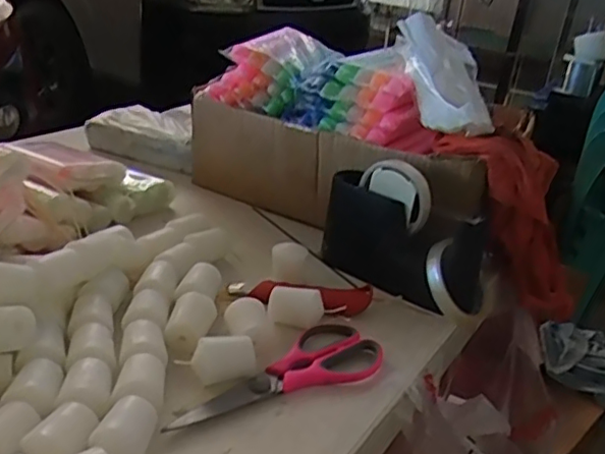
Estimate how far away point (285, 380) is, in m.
0.52
